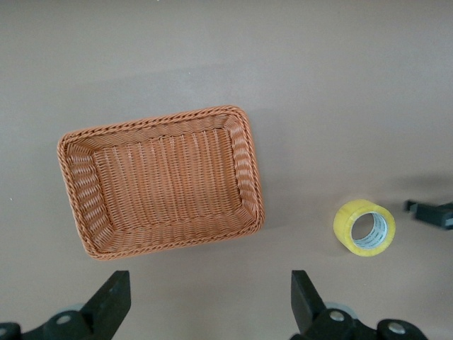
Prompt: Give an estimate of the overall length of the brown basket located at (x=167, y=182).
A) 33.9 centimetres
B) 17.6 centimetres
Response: A

